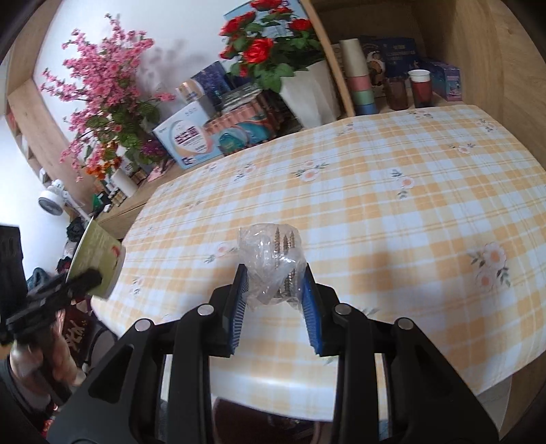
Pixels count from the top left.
Q1. What is the distance between the camera and the spot at pixel [299, 140]?
A) 505 millimeters B) 291 millimeters
A1. A

Q2. Which of the two, the spot at pixel [227, 201] or the spot at pixel [400, 180], is further from the camera?
A) the spot at pixel [400, 180] B) the spot at pixel [227, 201]
A2. B

Q3. For this photo, is the spot at pixel [244, 95] or the spot at pixel [440, 201] closer to the camera?
A) the spot at pixel [440, 201] B) the spot at pixel [244, 95]
A3. A

Q4. Next: the spot at pixel [194, 90] or the spot at pixel [298, 370], which is closer to the camera?
A) the spot at pixel [298, 370] B) the spot at pixel [194, 90]
A4. A

Q5. how far is it the spot at pixel [227, 201] to the spot at pixel [299, 140]
A) 237 millimeters B) 108 millimeters
A5. A

Q6. Judging from the image, how far is the spot at pixel [244, 95] from the spot at pixel [400, 180]?
A) 595 millimeters B) 905 millimeters
A6. A

